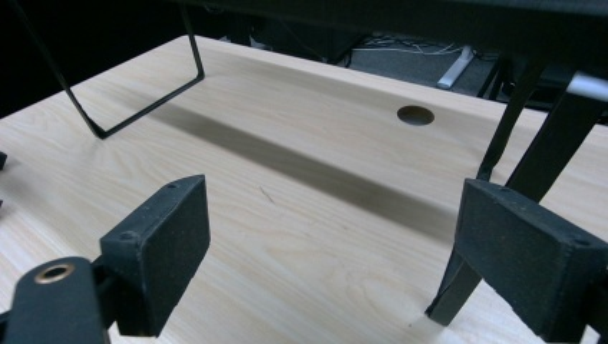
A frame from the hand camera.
Q: Of the point at column 157, row 148 and the point at column 238, row 105, which lies nearer to the camera? Answer in JSON.
A: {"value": "point at column 157, row 148"}
Q: Of the point at column 319, row 250 and the point at column 452, row 63, which lies nearer to the camera? Answer in JSON.
A: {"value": "point at column 319, row 250"}
Q: Of the point at column 598, row 96 and the point at column 458, row 70, which lies nearer to the camera? Answer in JSON.
A: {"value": "point at column 598, row 96"}
Q: How far off is the point at column 221, row 277 from whoever took this picture? I need it in centimetres. Answer in JSON.
A: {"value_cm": 27.0}
